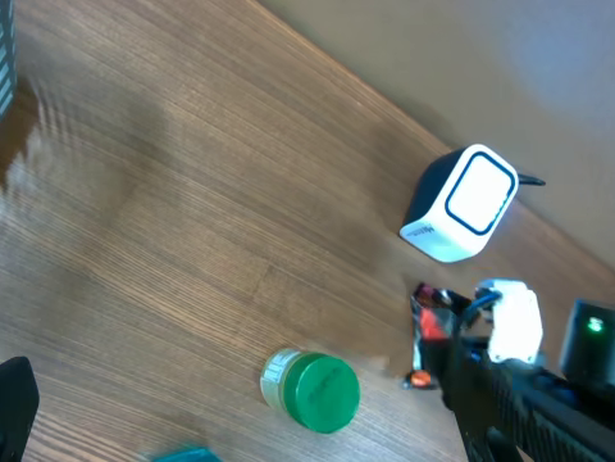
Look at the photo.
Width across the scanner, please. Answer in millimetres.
104 millimetres
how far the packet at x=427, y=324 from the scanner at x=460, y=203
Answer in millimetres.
143 millimetres
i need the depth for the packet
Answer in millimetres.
472 millimetres
